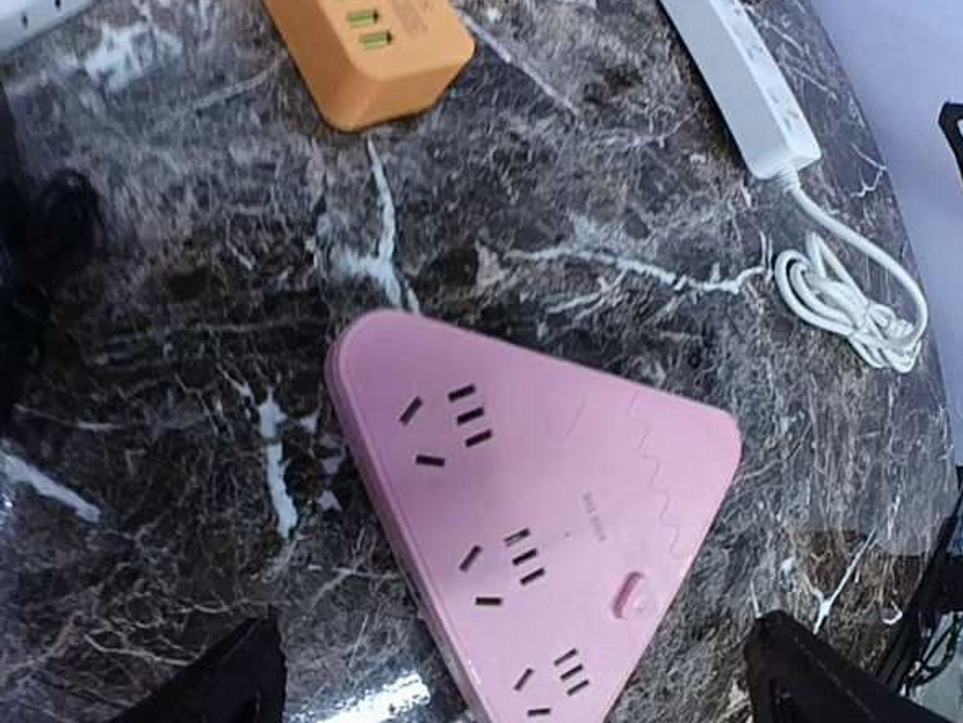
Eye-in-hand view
Input: If the hand keeps moving straight where it points, how far until the fingertips are level with the white adapter seen at (754,95)? Round it.
Output: Along where the gripper points, the separation between its tips and the white adapter seen at (754,95) is 25 centimetres.
Input: Please estimate the fingertips' distance from the orange power strip seen at (376,38). Round it.
Output: The gap from the gripper tips to the orange power strip seen at (376,38) is around 17 centimetres.
Input: Homework: in the wrist camera image, how far above or below the gripper axis is the white adapter seen at (754,95)? Round it.
Output: On the wrist cam picture, the white adapter seen at (754,95) is away from where the fingers aim, vertically, by 11 centimetres up.
Input: In which lateral direction, left or right, does the white adapter seen at (754,95) sit relative to the gripper?
Output: To reach the white adapter seen at (754,95), the hand has to go right.
